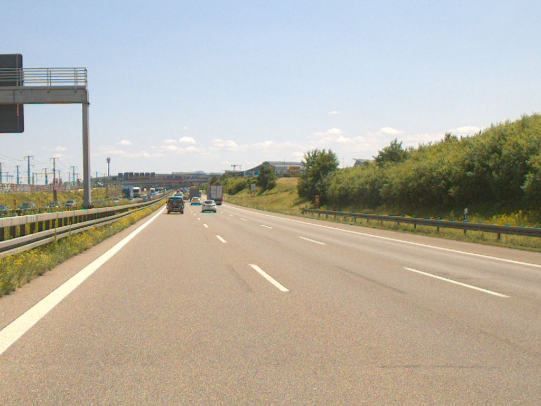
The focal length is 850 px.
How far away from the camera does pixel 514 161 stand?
57.7m

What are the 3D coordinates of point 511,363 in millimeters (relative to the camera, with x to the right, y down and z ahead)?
(2368, 1507, 8707)

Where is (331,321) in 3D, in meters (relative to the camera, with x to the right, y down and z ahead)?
(0.80, 1.50, 11.44)

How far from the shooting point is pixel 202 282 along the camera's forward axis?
1674 centimetres

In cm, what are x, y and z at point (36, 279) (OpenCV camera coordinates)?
(-454, 143, 1629)

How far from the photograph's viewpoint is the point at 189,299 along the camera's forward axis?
1373cm

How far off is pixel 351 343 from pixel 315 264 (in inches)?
498

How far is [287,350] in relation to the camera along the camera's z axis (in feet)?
29.7

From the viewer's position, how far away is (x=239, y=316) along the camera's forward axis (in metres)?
11.7

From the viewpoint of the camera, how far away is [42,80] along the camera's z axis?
152 feet

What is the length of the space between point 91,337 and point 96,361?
146 centimetres

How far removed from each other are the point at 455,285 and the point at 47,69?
3449 centimetres

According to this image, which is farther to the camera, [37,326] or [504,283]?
[504,283]

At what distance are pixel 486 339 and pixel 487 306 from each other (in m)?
3.51

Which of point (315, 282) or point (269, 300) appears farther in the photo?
point (315, 282)

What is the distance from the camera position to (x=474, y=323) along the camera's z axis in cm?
1155

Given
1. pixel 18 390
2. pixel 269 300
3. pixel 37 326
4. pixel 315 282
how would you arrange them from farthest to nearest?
pixel 315 282 > pixel 269 300 > pixel 37 326 > pixel 18 390

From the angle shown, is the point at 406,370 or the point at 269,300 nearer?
the point at 406,370

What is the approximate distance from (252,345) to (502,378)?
107 inches

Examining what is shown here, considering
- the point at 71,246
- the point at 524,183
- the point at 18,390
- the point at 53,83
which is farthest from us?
the point at 524,183

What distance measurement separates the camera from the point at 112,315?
11396 mm

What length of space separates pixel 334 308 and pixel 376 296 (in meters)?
1.98

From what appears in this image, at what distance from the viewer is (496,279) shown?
1860 cm
